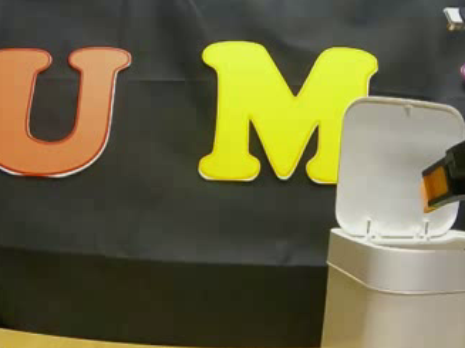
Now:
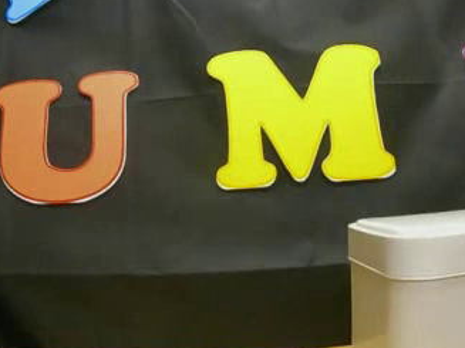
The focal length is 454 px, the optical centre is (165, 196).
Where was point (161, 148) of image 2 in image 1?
[146, 131]
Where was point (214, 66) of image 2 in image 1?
[209, 53]
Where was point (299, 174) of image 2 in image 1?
[282, 171]
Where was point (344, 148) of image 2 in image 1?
[331, 151]
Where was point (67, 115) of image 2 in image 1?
[54, 87]
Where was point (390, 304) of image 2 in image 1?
[366, 313]
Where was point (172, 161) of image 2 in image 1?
[156, 145]
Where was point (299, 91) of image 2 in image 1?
[292, 89]
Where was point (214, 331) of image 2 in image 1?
[178, 321]
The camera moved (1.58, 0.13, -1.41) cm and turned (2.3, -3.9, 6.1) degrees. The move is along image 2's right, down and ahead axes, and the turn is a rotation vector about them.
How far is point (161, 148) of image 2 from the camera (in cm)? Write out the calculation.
In image 1: (146, 131)
Lens distortion: too large to triangulate
Depth by eye ≈ 82.1 cm
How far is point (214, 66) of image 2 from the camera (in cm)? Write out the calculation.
In image 1: (209, 53)
Lens distortion: too large to triangulate
Depth by eye ≈ 82.1 cm
